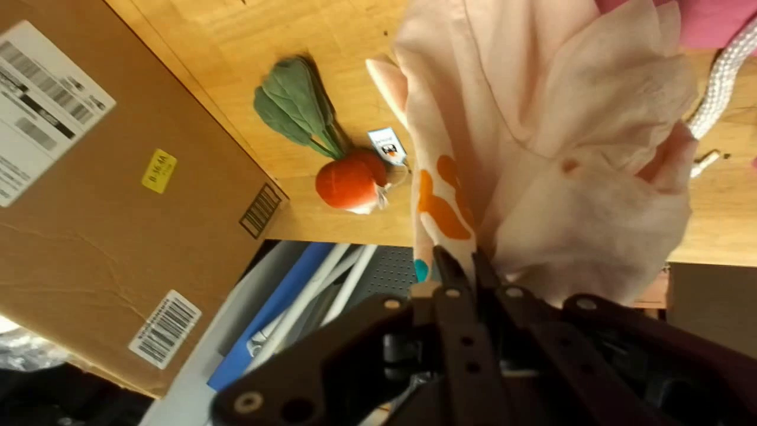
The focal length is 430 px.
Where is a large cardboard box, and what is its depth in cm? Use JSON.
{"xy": [148, 213], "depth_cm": 49.4}
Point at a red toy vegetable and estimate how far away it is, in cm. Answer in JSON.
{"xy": [348, 180], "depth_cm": 47.0}
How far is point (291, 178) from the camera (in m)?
0.62
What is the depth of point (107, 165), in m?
0.46
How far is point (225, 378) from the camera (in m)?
1.27
